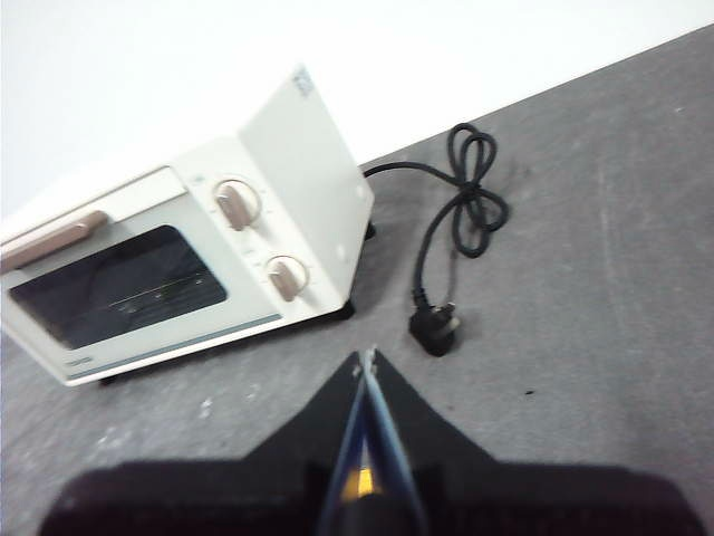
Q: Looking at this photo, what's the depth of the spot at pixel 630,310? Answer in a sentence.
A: The z-distance from the camera to the spot at pixel 630,310 is 13 inches.
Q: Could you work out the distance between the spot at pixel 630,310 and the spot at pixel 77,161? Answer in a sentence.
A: The vector from the spot at pixel 630,310 to the spot at pixel 77,161 has a length of 35 inches.
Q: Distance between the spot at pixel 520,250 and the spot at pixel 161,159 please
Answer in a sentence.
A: Taking depth into account, the spot at pixel 520,250 and the spot at pixel 161,159 are 12 inches apart.
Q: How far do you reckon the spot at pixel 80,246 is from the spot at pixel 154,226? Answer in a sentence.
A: The distance of the spot at pixel 80,246 from the spot at pixel 154,226 is about 3 inches.
